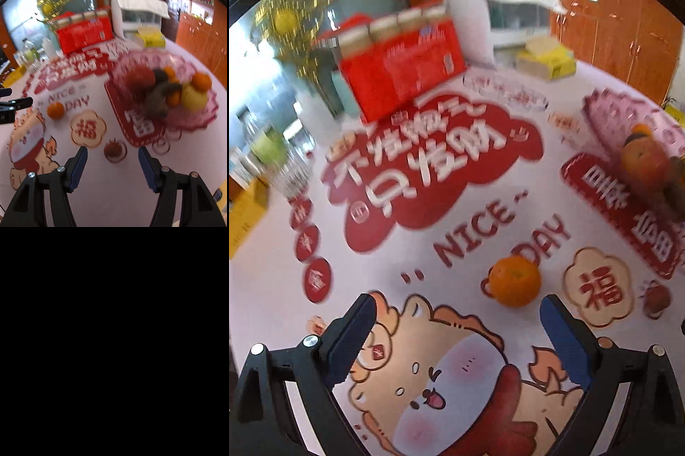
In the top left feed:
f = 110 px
what is distance of the small dark red fruit seen at (113,150) to the camera
(1) 0.08 m
(2) 0.12 m
(3) 0.05 m
(4) 0.17 m
Answer: 4
If I'm looking through this camera, how far away is the yellow pear seen at (194,99)?
(1) 0.09 m
(2) 0.16 m
Answer: 2
The red apple seen at (140,78) is how far from the camera?
(1) 0.10 m
(2) 0.18 m
Answer: 2
I need to know: is the pink tray seen at (200,122) over 0.07 m from the camera?
(1) No
(2) Yes
Answer: 2
